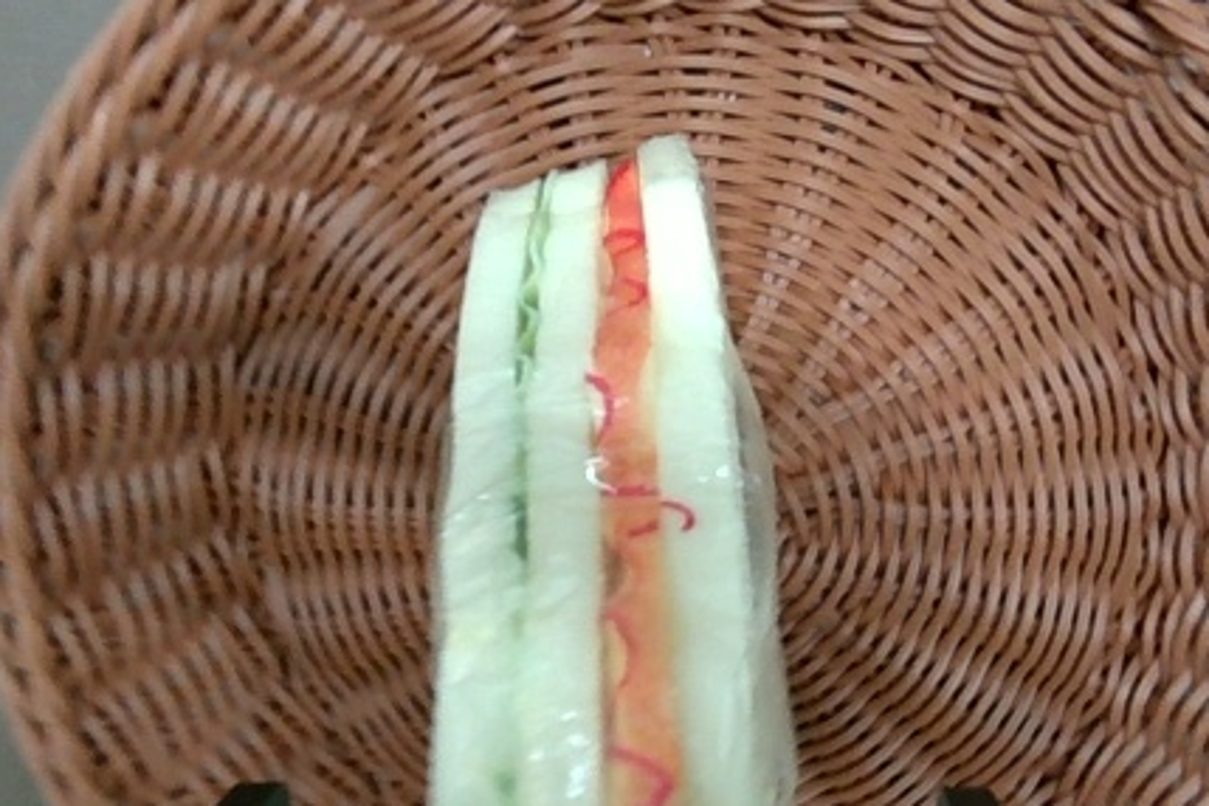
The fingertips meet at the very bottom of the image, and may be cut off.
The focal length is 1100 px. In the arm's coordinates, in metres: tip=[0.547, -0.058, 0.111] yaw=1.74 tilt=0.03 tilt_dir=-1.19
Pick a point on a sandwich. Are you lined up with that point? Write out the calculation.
Sandwich: pixel (607, 610)
Where the gripper would land: (622, 804)
Gap right in the picture ≈ -0.002 m
Gap up in the picture ≈ 0.028 m
Picture right, in the arm's axes = (cos(yaw), sin(yaw)) = (cos(1.74), sin(1.74)) = (-0.168, 0.986)
Picture up, in the arm's axes = (-sin(yaw), cos(yaw)) = (-0.986, -0.168)
Move = gap right × picture right + gap up × picture up = -0.002 × (-0.168, 0.986) + 0.028 × (-0.986, -0.168) = (-0.027, -0.007) m
Target = tip + move = (0.547, -0.058) + (-0.027, -0.007) = (0.520, -0.065) m
Distance to move = √((-0.027)² + (-0.007)²) = 0.028 m
Lined up (within 0.02 m)? 0.028 ≥ 0.02, so no
